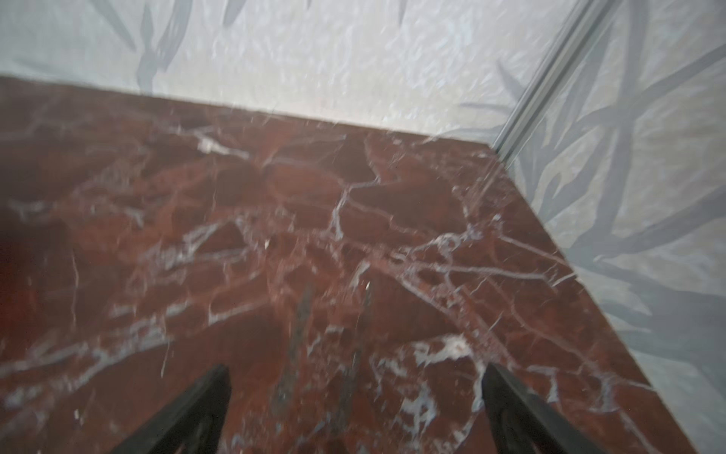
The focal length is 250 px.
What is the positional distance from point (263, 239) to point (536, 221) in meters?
0.34

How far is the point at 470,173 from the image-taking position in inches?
15.04

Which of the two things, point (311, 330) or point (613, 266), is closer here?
point (311, 330)

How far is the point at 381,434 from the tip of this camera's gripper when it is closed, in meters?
0.11

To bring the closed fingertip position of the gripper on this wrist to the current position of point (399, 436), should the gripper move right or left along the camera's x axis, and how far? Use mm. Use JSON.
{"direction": "right", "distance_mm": 32}

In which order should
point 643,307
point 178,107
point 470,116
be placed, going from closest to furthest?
1. point 643,307
2. point 178,107
3. point 470,116

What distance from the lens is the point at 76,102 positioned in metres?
0.33

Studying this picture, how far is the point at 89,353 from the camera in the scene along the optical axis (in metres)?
0.17

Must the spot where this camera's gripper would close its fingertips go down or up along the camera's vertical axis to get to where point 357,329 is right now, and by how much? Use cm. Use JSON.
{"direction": "down", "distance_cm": 2.6}

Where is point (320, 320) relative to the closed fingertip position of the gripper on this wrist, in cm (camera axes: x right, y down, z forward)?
(-2.6, 1.9, 11.4)

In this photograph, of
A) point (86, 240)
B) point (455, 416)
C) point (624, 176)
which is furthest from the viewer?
point (624, 176)

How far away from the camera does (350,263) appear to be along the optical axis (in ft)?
0.81

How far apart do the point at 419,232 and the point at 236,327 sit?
199mm

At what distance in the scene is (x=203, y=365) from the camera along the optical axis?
0.574ft

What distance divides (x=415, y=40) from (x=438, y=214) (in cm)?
24.4

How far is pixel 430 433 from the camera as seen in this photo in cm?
17.2

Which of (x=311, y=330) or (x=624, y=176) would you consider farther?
(x=624, y=176)

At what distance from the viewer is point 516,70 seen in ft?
1.31

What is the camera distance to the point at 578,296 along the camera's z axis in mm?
269

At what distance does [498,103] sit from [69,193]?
0.57m

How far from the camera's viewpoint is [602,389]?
0.21 metres

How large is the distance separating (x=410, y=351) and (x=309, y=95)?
0.38 m

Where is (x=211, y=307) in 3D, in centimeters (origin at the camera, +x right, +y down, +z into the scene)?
(-11.0, 5.8, 19.9)

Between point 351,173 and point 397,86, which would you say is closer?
point 351,173

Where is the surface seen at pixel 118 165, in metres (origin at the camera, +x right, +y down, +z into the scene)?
(-0.253, -0.064, 0.276)

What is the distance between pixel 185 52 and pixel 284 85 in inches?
5.46

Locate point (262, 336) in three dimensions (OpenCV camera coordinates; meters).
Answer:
(-0.068, 0.076, 0.192)
